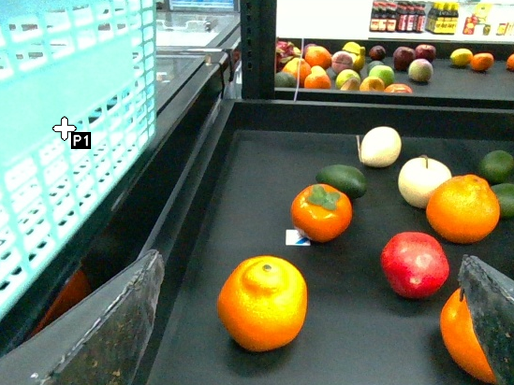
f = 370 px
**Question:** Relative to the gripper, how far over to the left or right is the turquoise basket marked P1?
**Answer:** The TCP must translate sideways to align with the turquoise basket marked P1, by 0.160 m left.

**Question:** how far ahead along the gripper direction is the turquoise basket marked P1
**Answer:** For the fingertips to be even with the turquoise basket marked P1, the arm must advance 0.173 m.

